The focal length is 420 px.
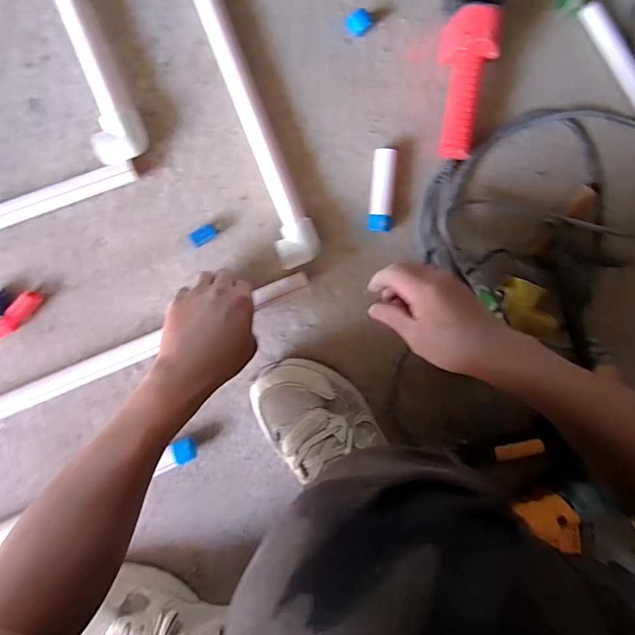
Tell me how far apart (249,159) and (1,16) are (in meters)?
0.31

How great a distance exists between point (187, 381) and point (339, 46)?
16.53 inches

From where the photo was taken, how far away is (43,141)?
17.99 inches

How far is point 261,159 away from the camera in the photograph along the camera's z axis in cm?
47.3

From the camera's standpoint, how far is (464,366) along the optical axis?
15.57 inches

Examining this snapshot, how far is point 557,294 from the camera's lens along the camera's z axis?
52.6 cm

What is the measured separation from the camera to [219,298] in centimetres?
42.3

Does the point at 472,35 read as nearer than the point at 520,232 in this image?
Yes

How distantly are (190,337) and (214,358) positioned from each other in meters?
0.03

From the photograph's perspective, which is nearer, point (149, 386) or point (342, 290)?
point (149, 386)

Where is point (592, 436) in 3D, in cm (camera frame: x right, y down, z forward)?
(21.9, 9.0, 35.1)

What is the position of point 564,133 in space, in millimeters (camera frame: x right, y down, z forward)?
(334, -252, 529)

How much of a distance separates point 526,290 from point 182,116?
470 millimetres

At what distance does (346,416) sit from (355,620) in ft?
1.31

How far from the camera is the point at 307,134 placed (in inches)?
19.48

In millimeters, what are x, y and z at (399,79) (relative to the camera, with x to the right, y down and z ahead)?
(106, -309, 496)

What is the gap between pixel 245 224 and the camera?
1.669 ft

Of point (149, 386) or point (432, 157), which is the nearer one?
point (149, 386)

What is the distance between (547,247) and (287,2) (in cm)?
44.3

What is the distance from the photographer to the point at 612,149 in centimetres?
54.8

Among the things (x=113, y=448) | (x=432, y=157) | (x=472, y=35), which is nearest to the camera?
(x=113, y=448)

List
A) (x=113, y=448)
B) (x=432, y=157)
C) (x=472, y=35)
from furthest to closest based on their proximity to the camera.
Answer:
(x=432, y=157) > (x=472, y=35) > (x=113, y=448)

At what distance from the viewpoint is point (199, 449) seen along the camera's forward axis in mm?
568
